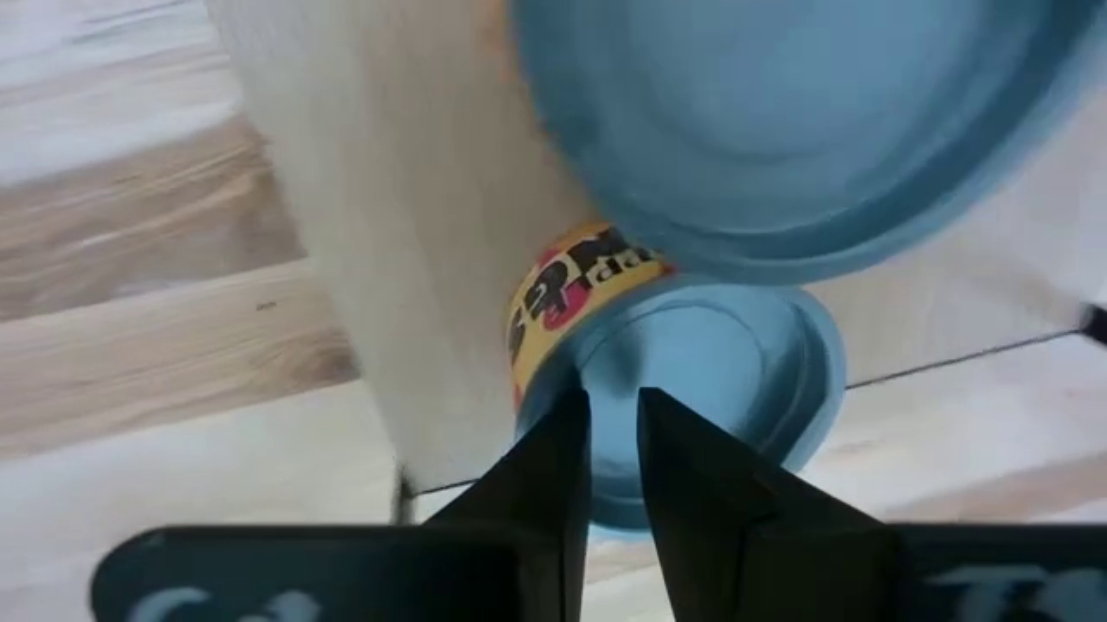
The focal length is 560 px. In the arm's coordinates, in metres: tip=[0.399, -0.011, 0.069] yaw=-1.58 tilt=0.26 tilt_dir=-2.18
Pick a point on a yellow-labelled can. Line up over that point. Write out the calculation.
Yellow-labelled can: pixel (538, 318)
Going straight down, the gripper lands at: (597, 386)
Gap right in the image ≈ -0.011 m
Gap up in the image ≈ 0.015 m
Image right, in the arm's axes = (cos(yaw), sin(yaw)) = (cos(-1.58), sin(-1.58)) = (-0.009, -1.000)
Image up, in the arm's axes = (-sin(yaw), cos(yaw)) = (1.000, -0.009)
Move = gap right * image right + gap up * image up = -0.011 * (-0.009, -1.000) + 0.015 * (1.000, -0.009) = (0.015, 0.011) m
New position = tip + move = (0.399, -0.011) + (0.015, 0.011) = (0.414, 0.000) m
Distance to move = sqrt(0.015^2 + 0.011^2) = 0.019 m
Lined up before the move (within 0.02 m)? 0.019 < 0.02, so yes
